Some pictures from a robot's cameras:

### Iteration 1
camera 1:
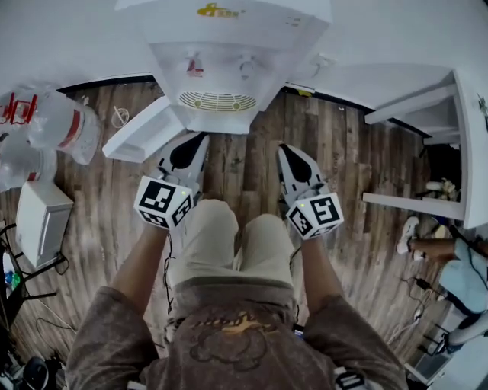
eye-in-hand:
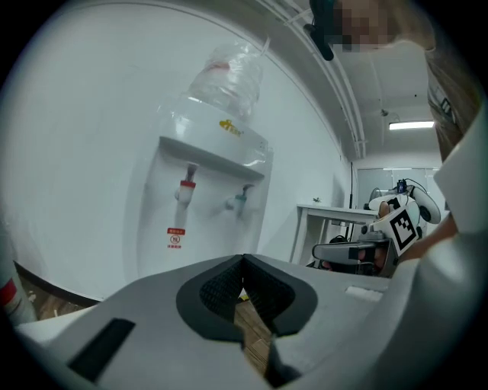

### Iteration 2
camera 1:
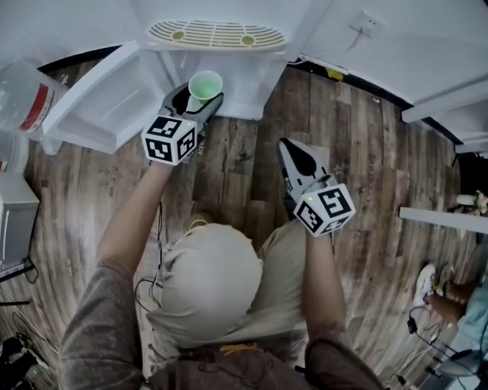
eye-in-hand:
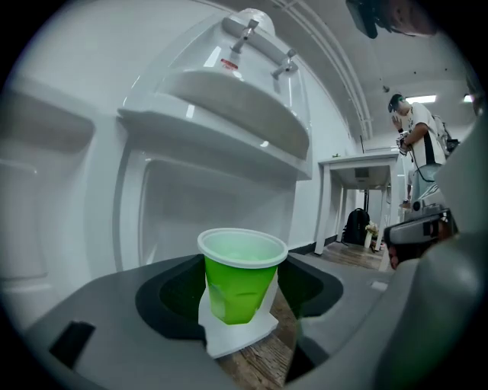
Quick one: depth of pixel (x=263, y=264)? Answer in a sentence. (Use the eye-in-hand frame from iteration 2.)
The distance from the camera to pixel (x=263, y=264) is 7.5 cm.
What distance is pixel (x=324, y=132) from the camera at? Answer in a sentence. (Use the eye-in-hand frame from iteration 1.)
Pixel (x=324, y=132) appears at a camera distance of 149.2 cm.
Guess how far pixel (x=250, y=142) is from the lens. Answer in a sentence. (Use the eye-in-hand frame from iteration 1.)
Seen from the camera, pixel (x=250, y=142) lies at a depth of 26.3 cm.
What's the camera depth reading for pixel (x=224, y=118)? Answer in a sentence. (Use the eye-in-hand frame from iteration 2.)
Judging by eye, pixel (x=224, y=118) is 10.4 cm from the camera.
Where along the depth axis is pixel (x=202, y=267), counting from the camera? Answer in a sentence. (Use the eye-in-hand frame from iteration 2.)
The range from the camera to pixel (x=202, y=267) is 9.1 cm.
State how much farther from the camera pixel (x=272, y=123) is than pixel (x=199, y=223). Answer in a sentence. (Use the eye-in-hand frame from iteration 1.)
The range offset of pixel (x=272, y=123) beyond pixel (x=199, y=223) is 51.7 cm.
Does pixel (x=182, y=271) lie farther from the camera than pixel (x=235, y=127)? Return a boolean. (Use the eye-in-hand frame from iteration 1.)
false
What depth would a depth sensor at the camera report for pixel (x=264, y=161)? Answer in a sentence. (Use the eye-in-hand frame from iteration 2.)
Measured from the camera, pixel (x=264, y=161) is 15.6 cm away.
